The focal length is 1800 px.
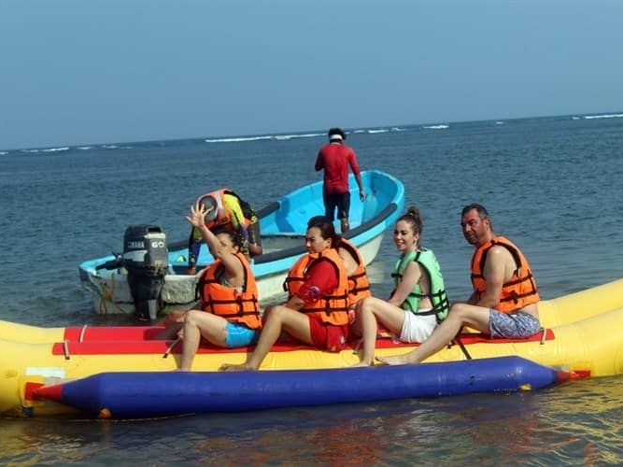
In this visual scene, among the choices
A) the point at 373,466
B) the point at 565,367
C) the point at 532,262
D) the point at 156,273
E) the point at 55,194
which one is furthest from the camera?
the point at 55,194

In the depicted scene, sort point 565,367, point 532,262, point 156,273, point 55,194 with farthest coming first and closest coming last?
1. point 55,194
2. point 532,262
3. point 156,273
4. point 565,367

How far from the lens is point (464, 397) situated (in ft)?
37.7

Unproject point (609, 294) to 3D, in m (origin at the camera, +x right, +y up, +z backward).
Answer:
(2.22, -0.45, -13.41)

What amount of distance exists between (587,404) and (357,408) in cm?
144

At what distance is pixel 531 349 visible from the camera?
11.8m

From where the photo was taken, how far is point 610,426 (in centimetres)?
1064

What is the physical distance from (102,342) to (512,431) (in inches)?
113

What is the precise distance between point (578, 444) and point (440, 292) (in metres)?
1.96

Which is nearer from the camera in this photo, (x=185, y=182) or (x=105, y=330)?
(x=105, y=330)

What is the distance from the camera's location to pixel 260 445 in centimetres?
1045

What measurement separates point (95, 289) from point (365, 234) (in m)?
4.20

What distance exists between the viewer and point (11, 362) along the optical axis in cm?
1124

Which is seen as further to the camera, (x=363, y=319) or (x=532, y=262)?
(x=532, y=262)

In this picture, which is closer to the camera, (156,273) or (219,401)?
(219,401)

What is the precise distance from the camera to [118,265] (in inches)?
667

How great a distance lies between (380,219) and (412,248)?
31.8 feet

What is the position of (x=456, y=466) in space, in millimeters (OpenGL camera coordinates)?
(774, -1247, -9644)

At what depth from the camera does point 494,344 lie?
11.8m

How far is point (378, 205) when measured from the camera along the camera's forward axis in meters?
25.6

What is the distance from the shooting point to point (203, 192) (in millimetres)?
51444

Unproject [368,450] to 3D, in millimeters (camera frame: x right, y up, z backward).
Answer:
(322, -1227, -10185)

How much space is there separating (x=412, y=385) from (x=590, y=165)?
125 ft
